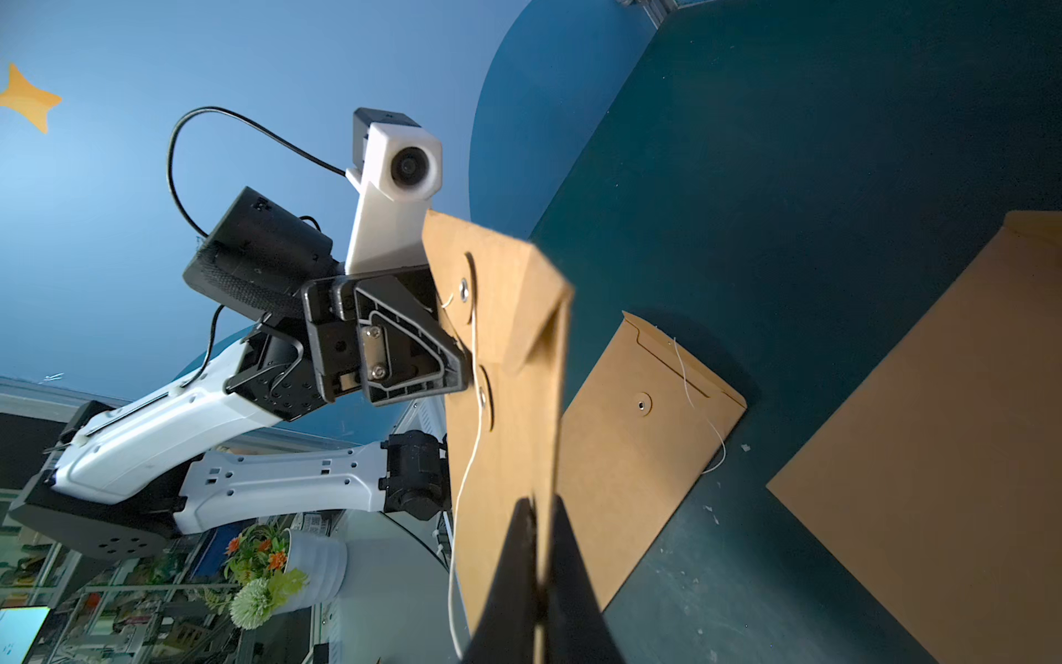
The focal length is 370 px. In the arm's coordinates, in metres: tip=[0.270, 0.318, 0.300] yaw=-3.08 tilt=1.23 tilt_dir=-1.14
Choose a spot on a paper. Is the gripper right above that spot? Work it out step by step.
Paper: pixel (505, 460)
Where the gripper would land: (821, 569)
Offset right in the picture ≈ -0.023 m
Offset up in the picture ≈ 0.020 m
Picture right, in the arm's axes = (cos(yaw), sin(yaw)) = (cos(-3.08), sin(-3.08)) = (-0.998, -0.062)
Picture up, in the arm's axes = (-sin(yaw), cos(yaw)) = (0.062, -0.998)
Move = offset right * picture right + offset up * picture up = -0.023 * (-0.998, -0.062) + 0.020 * (0.062, -0.998) = (0.024, -0.019) m
Target = tip + move = (0.270, 0.318) + (0.024, -0.019) = (0.294, 0.299) m
Length of the move = sqrt(0.024^2 + (-0.019)^2) = 0.031 m
Lined up (within 0.02 m)? 0.031 >= 0.02, so no
